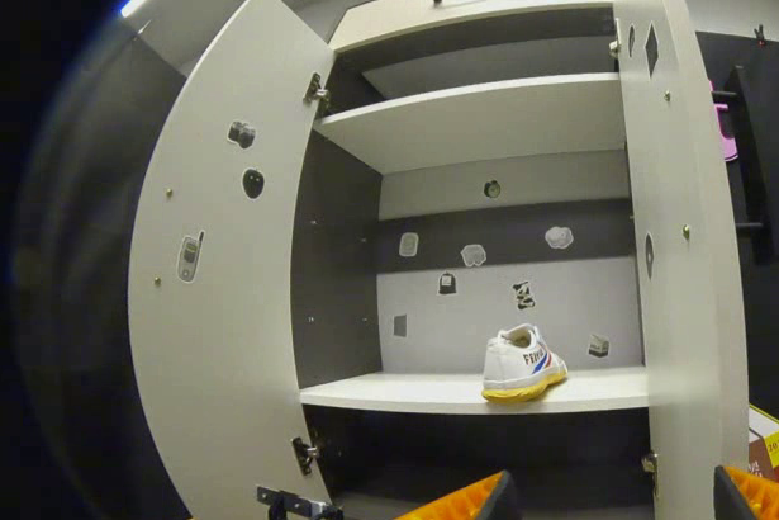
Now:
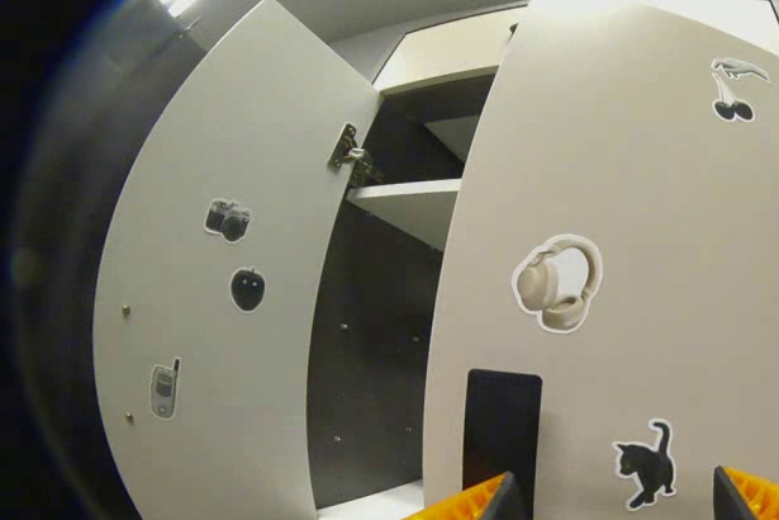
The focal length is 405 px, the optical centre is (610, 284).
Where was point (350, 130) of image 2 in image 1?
[316, 76]
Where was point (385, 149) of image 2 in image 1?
[338, 91]
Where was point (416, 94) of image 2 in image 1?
[360, 51]
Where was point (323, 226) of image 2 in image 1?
[300, 144]
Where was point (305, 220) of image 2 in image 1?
[289, 138]
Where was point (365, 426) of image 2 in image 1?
[332, 311]
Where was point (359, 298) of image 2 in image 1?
[323, 202]
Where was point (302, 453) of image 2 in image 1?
[287, 324]
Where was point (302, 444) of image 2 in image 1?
[287, 315]
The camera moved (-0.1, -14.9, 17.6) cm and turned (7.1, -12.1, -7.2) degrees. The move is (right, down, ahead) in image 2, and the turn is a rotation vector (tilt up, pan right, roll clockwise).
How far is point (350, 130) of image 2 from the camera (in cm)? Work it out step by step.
Match in image 1: (316, 76)
Lens distortion: too large to triangulate
Estimated depth ≈ 37.5 cm
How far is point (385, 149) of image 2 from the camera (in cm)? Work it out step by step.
Match in image 1: (338, 91)
Lens distortion: too large to triangulate
Estimated depth ≈ 44.9 cm
